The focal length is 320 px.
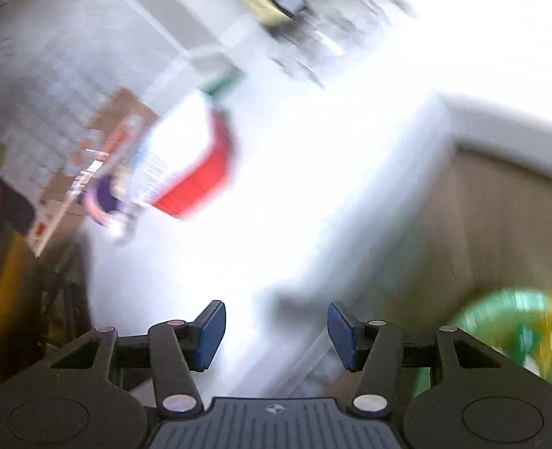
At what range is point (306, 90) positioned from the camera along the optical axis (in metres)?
0.381

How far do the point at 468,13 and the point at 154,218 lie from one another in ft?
1.654

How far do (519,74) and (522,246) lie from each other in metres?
0.200

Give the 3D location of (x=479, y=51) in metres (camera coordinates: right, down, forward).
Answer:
(0.203, -0.175, 0.245)

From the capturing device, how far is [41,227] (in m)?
0.601

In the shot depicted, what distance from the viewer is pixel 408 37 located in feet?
1.052

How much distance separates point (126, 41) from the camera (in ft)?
1.855

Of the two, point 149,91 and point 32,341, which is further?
point 149,91

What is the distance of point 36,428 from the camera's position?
0.038 m

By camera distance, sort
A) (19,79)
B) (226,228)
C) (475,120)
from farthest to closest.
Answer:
(19,79), (226,228), (475,120)

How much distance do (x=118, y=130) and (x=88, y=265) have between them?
301 mm

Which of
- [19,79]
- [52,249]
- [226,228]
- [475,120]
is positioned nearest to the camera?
[475,120]

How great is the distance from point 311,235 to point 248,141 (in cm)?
18.8

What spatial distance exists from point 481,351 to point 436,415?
1.25 inches

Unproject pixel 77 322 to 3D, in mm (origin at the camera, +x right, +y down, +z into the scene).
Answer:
(-320, 156, 437)

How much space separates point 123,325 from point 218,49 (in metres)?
0.470

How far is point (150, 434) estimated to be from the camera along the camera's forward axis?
4.6 cm

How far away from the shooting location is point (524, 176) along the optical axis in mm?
234

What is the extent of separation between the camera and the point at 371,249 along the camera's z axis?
0.264 meters

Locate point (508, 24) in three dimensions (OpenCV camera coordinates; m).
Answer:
(0.254, -0.221, 0.237)

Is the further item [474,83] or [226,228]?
[226,228]

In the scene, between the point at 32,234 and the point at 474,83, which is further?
the point at 32,234

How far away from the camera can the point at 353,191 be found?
25.2 centimetres
